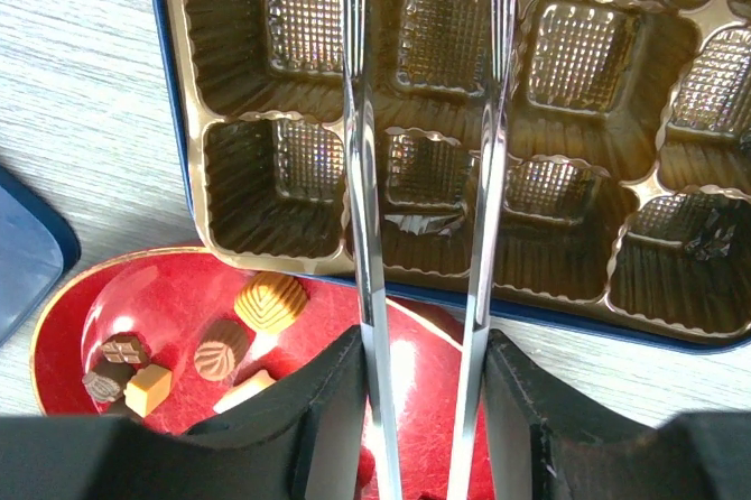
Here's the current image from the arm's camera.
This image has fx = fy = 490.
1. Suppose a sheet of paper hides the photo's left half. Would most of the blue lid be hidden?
yes
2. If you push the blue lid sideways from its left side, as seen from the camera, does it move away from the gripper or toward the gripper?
toward the gripper
